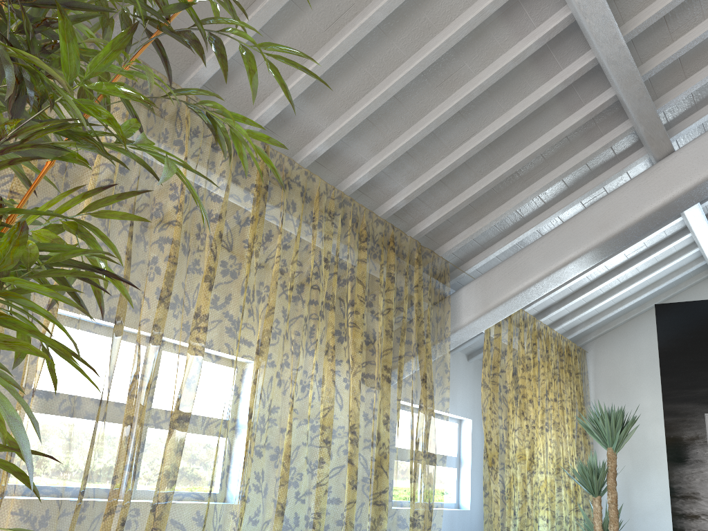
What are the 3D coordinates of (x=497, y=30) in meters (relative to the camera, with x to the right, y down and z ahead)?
(0.78, -1.28, 3.34)

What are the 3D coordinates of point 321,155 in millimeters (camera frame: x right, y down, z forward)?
(-194, -653, 3630)

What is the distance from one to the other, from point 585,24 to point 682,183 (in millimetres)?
1608

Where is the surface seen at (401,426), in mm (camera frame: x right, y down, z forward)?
(706, 2397, 9142)

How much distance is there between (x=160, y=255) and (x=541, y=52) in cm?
590

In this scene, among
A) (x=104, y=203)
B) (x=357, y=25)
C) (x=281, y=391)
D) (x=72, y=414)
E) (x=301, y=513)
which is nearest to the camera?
(x=104, y=203)

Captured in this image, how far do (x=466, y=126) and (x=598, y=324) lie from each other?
430 centimetres

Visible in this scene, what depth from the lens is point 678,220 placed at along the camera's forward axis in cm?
558

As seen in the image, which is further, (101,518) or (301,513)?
(301,513)

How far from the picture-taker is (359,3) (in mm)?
2971

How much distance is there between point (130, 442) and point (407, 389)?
13.1 feet

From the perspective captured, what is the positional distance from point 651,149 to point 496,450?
11.4 m

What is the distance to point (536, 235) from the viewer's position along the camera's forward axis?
17.1 ft

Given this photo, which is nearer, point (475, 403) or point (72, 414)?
point (72, 414)

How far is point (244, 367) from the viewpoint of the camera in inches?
308

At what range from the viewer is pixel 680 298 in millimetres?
6998

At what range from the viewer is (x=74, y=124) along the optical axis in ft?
3.16

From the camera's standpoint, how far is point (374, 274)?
29.4 feet

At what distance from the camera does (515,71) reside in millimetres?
3623

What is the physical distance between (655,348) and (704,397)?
77.5 inches

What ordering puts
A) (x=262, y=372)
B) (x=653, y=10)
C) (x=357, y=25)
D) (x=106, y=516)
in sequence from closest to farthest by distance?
(x=357, y=25) → (x=653, y=10) → (x=106, y=516) → (x=262, y=372)

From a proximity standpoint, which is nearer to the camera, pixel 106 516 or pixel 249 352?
pixel 249 352

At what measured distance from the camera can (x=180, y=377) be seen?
302 inches
